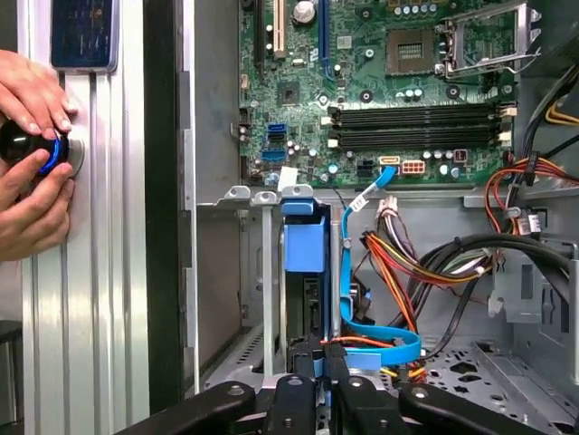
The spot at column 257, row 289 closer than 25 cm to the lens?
no
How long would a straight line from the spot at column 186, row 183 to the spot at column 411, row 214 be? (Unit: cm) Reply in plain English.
Estimated: 21.6 cm.
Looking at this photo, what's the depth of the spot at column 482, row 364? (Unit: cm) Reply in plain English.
Looks like 29.1 cm.
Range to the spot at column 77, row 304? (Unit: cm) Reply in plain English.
40.0 cm, roughly.
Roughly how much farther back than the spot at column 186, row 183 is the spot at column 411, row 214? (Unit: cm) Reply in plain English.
Around 13.4 cm, I think.
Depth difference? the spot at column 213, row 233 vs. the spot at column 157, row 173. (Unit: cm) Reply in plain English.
Estimated 9.6 cm.
